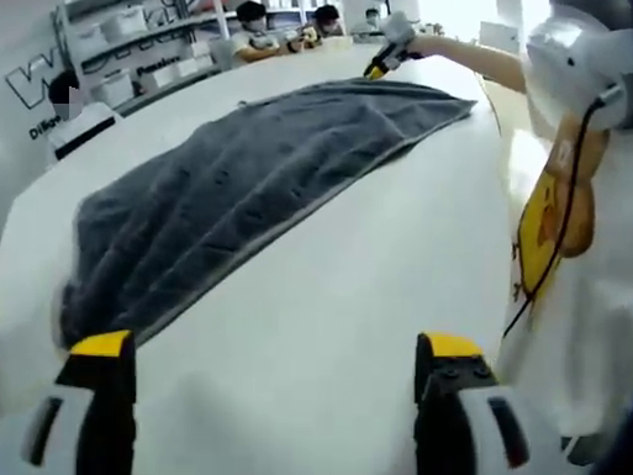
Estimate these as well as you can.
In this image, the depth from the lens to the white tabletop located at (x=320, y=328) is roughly 6 in.
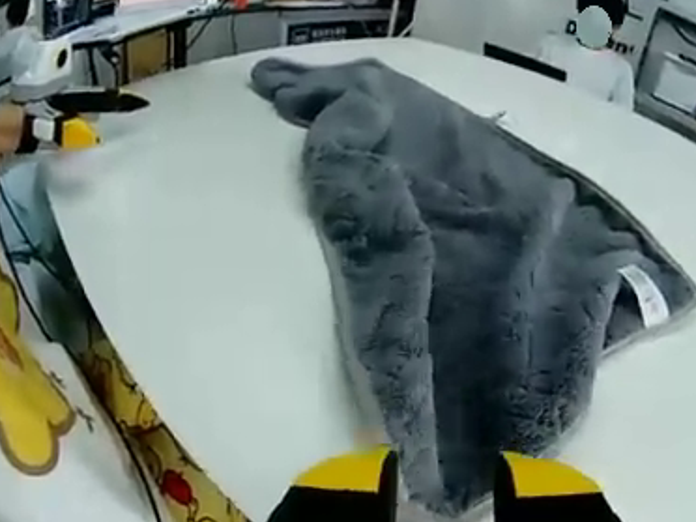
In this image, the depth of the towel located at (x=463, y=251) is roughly 11 in.
